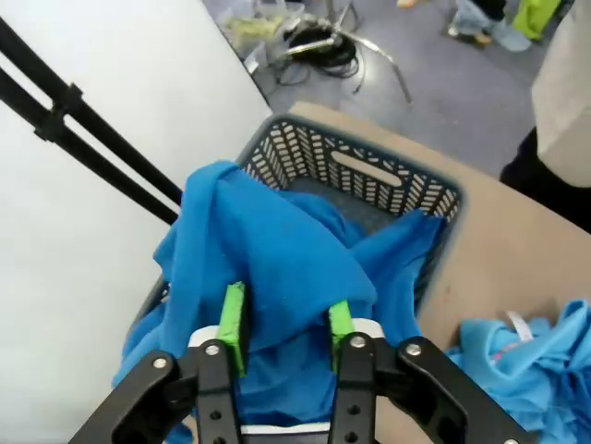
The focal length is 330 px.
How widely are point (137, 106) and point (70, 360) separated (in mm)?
617

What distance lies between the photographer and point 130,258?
68.5 cm

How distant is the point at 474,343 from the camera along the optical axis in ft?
0.946

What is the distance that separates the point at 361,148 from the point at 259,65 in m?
1.638

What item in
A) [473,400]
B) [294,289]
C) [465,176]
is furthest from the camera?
[465,176]

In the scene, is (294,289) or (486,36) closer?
(294,289)

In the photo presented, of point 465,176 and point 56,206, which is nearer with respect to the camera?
point 465,176

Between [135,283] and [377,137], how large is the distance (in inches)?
23.47

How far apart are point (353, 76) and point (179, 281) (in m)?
1.716

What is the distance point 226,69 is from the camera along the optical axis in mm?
1178

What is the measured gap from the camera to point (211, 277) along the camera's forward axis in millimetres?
148

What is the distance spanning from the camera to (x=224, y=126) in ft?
3.823

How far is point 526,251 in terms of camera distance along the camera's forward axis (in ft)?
1.178

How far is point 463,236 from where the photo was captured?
15.16 inches

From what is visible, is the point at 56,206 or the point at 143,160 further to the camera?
the point at 56,206

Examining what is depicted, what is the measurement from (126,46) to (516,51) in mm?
2011

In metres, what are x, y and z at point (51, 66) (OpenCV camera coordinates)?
(-0.446, -0.298, 0.443)

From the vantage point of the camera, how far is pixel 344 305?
0.135 m

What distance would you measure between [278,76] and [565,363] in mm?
1806

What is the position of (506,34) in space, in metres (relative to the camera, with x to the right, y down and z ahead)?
(1.291, -1.188, 1.506)

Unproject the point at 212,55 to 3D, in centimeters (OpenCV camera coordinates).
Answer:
(-29.7, -62.4, 107.5)

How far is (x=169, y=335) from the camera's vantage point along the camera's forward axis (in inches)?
5.66

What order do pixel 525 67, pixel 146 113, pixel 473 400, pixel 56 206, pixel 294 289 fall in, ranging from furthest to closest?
pixel 525 67
pixel 146 113
pixel 56 206
pixel 294 289
pixel 473 400
